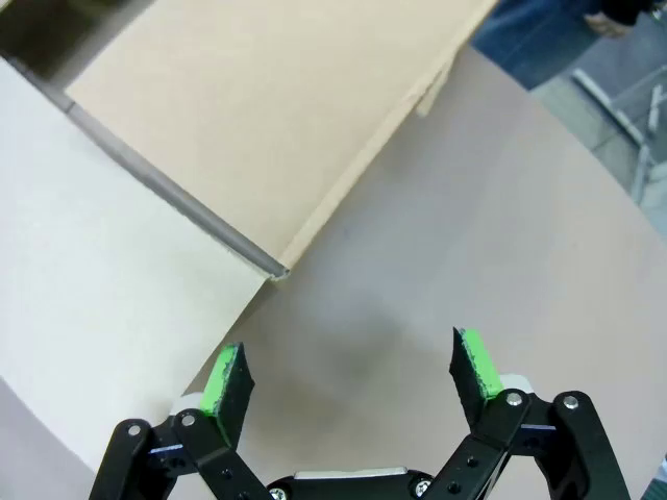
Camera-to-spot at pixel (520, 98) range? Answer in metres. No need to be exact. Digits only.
0.29

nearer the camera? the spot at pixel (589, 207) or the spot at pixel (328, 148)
spot at pixel (328, 148)

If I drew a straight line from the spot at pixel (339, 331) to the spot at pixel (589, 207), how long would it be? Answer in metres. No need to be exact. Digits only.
0.25

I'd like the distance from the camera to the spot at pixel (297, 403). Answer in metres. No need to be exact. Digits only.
0.24

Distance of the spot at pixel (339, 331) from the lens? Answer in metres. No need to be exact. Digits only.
0.25

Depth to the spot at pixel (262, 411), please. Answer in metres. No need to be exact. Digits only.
0.24

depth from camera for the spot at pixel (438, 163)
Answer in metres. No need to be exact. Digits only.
0.27

